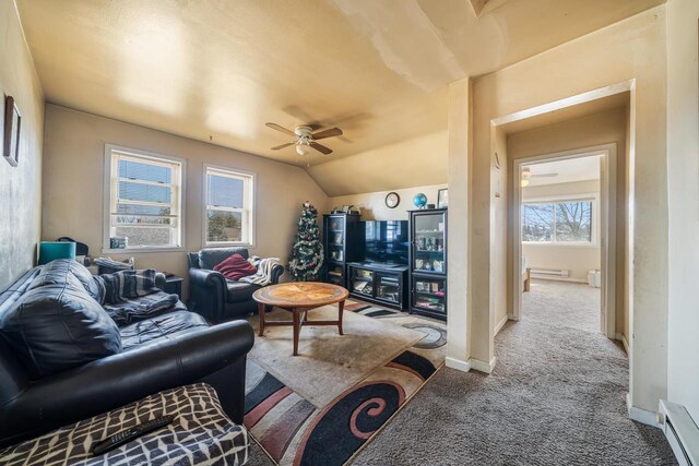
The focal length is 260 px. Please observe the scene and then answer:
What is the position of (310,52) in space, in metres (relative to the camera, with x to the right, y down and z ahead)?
(-0.30, -1.38, 1.97)

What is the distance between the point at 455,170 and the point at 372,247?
2752 millimetres

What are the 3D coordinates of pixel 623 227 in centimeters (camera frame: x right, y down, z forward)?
(299, -6, 281)

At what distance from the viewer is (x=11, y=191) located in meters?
1.63

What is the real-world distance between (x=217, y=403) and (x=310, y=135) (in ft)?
8.96

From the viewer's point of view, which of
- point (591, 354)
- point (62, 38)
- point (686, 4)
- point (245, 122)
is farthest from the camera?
point (245, 122)

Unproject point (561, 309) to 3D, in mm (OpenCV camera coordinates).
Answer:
(3314, 1193, 4008)

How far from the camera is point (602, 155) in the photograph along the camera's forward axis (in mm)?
2977

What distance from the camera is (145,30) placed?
177cm

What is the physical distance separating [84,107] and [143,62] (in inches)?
61.1

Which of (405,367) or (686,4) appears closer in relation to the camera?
(686,4)

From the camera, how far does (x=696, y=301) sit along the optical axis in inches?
51.4

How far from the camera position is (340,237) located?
5.11 meters

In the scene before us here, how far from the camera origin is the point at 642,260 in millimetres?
1612

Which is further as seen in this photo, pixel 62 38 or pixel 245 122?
pixel 245 122

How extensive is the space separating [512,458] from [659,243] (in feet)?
5.04

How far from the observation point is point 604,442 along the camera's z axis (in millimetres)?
1479

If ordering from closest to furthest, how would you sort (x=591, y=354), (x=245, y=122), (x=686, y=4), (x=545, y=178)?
1. (x=686, y=4)
2. (x=591, y=354)
3. (x=245, y=122)
4. (x=545, y=178)

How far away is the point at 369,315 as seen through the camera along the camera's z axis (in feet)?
12.2

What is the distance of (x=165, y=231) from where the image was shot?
3.73m

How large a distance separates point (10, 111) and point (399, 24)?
7.81 ft

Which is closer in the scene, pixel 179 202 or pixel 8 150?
pixel 8 150

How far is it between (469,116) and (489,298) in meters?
1.58
